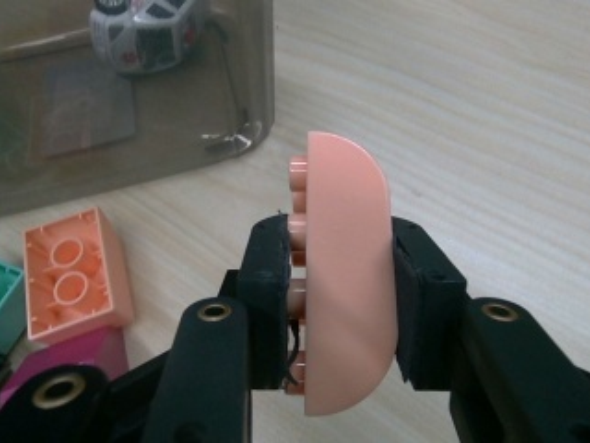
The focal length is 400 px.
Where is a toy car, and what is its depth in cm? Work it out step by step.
Position in the image: (142, 30)
Opposite edges: (91, 36), (196, 36)
Span in pixels = 196 - 91 = 105 px
Actual span: about 5.2 cm
Distance = focal length * actual span / span in pixels = 400 * 5.2 / 105 = 19.8 cm
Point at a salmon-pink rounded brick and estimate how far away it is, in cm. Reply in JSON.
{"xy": [347, 268], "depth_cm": 9.3}
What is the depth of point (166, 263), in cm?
18.1
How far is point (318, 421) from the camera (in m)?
0.15
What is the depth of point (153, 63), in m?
0.22
